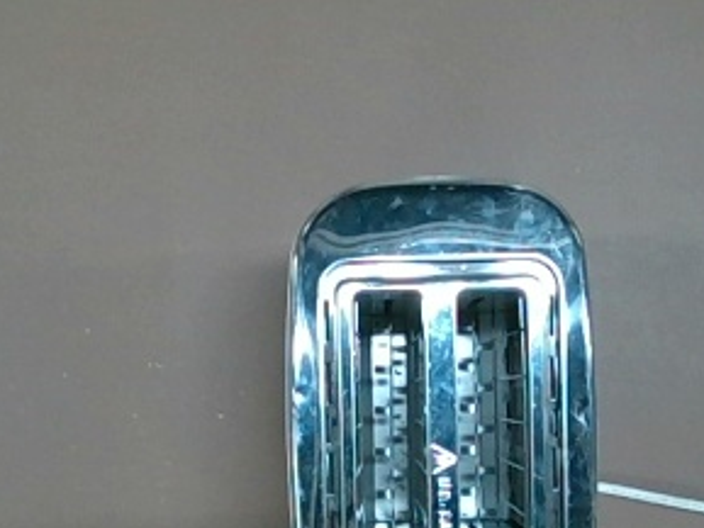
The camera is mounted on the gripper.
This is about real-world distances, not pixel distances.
Straight-line distance, the spot at (566,254) to the spot at (242,397): 27cm.
In this photo, of the spot at (242,397) and the spot at (327,259), the one closer to the camera is the spot at (327,259).
The spot at (298,178) sits 67cm from the camera.
The distance between the lens and the spot at (198,431) is 65cm.
The z-distance from the camera to the spot at (580,183) is 66cm.
Relative to the camera, the spot at (140,52) sits at a depth of 69cm.
In this image, the depth of the spot at (566,254) is roughly 48cm.
